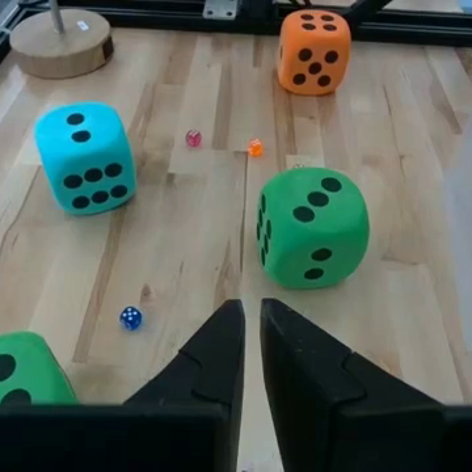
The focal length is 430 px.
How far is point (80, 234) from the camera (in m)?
0.415
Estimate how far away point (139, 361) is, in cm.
33.7
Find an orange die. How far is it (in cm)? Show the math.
Pixel: (314, 51)
Opposite edges: (280, 48), (349, 57)
Span in pixels = √((349 − 280)² + (57 − 48)²) = 70 px
Physical span ≈ 8.6 cm
Distance from the camera = focal length × physical span ÷ span in pixels = 430 × 8.6 ÷ 70 = 52.8 cm
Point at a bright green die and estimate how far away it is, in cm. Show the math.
Pixel: (311, 205)
Opposite edges: (313, 168), (313, 287)
Span in pixels = 287 − 168 = 119 px
Physical span ≈ 10.2 cm
Distance from the camera = focal length × physical span ÷ span in pixels = 430 × 10.2 ÷ 119 = 36.9 cm
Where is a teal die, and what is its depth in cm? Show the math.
Pixel: (81, 135)
Opposite edges: (71, 105), (102, 210)
Span in pixels = √((102 − 71)² + (210 − 105)²) = 109 px
Physical span ≈ 10.4 cm
Distance from the camera = focal length × physical span ÷ span in pixels = 430 × 10.4 ÷ 109 = 41.0 cm
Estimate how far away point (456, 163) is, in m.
0.447
